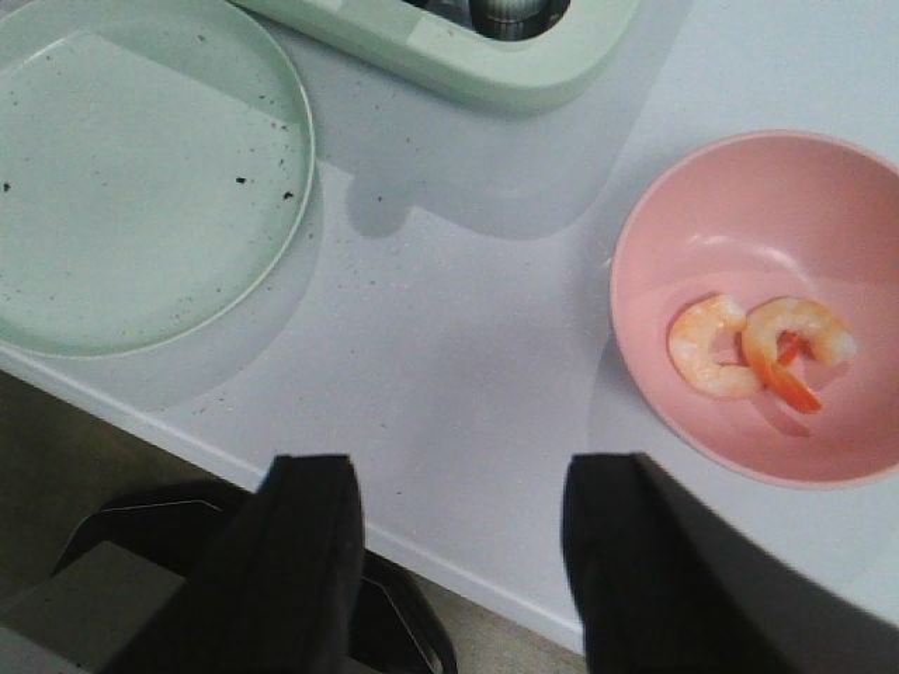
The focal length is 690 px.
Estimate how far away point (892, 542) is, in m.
0.293
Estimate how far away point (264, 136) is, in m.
0.333
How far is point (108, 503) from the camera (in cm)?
104.3
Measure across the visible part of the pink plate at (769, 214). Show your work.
Physical size ≈ 13.2 cm
Opposite edges: (755, 132), (755, 476)
Size in pixels = 476 - 132 = 344 px
